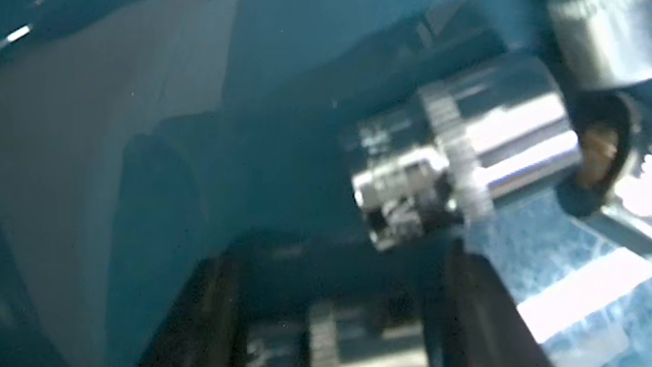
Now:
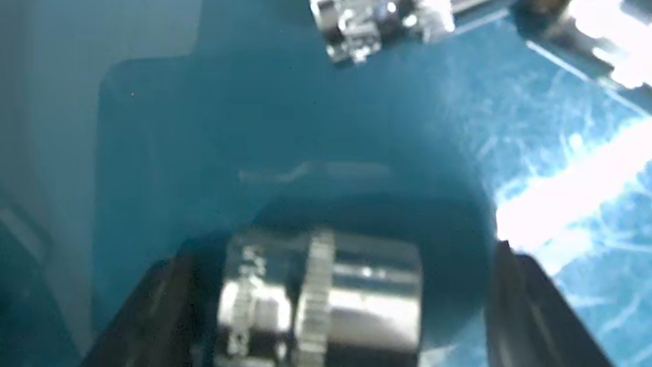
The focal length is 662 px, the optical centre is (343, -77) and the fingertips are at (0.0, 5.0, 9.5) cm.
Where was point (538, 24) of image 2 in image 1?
[582, 198]
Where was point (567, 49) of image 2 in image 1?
[612, 225]
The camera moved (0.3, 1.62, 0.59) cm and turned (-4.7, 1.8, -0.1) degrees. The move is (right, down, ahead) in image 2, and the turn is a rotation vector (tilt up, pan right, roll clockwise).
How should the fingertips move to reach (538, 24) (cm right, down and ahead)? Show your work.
Match in image 1: (582, 198)
Lens distortion: small, but non-square pixels can throw off triangulation
Estimated depth ≈ 8.6 cm
Right of the camera = (x - centre x) · depth / focal length = (538 - 343) · 8.6 / 662 = 2.5 cm
Down from the camera = (y - centre y) · depth / focal length = (24 - (-77)) · 8.6 / 662 = 1.3 cm
Offset = (right, down, depth) - fingertips = (2.5, 1.3, 8.6) - (0.0, 5.0, 9.5) = (2.5, -3.7, -0.9) cm
Is that point where the fingertips would close? no
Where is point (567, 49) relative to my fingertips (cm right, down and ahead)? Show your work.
Match in image 1: (612, 225)
Lens distortion: small, but non-square pixels can throw off triangulation
Estimated depth ≈ 8.6 cm
Right of the camera = (x - centre x) · depth / focal length = (567 - 343) · 8.6 / 662 = 2.9 cm
Down from the camera = (y - centre y) · depth / focal length = (49 - (-77)) · 8.6 / 662 = 1.6 cm
Offset = (right, down, depth) - fingertips = (2.9, 1.6, 8.6) - (0.0, 5.0, 9.5) = (2.9, -3.4, -0.9) cm
Is that point where the fingertips would close? no
